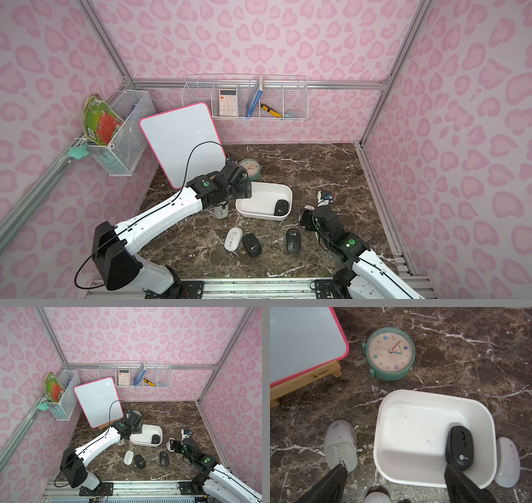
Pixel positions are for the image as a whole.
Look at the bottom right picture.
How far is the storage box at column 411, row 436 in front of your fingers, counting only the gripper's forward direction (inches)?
Looks like 6.1in.
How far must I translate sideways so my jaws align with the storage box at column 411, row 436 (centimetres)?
From here, 4.1cm right.
